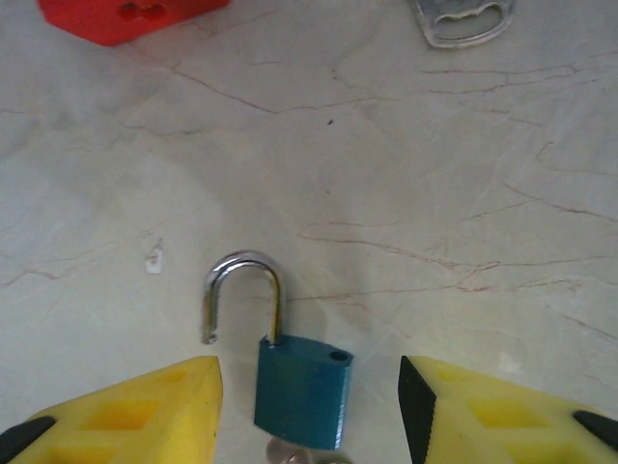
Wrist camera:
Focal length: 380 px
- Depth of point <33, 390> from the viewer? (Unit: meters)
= 0.130
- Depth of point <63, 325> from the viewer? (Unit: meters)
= 0.122
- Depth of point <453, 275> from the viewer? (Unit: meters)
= 0.092
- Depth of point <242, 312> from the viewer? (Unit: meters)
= 0.107
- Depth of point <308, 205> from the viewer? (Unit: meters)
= 0.097
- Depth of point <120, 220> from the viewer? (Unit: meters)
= 0.110
